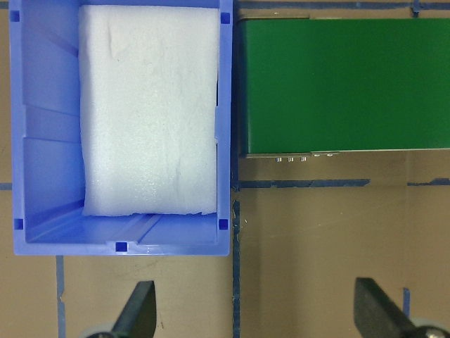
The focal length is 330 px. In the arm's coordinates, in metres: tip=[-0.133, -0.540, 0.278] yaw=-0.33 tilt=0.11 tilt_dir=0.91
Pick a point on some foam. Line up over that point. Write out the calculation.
Foam: pixel (149, 58)
Spot straight below the gripper: (230, 210)
Error right in the image: about -0.098 m
Error up in the image: about 0.196 m
Image right, in the arm's axes = (cos(yaw), sin(yaw)) = (cos(-0.33), sin(-0.33)) = (0.946, -0.324)
Image up, in the arm's axes = (-sin(yaw), cos(yaw)) = (0.324, 0.946)
Move = error right * image right + error up * image up = -0.098 * (0.946, -0.324) + 0.196 * (0.324, 0.946) = (-0.029, 0.217) m
Target = tip + move = (-0.133, -0.540) + (-0.029, 0.217) = (-0.162, -0.323) m
Distance to move = sqrt((-0.029)^2 + 0.217^2) = 0.219 m
Lined up to begin with (within 0.02 m)? 0.219 >= 0.02, so no
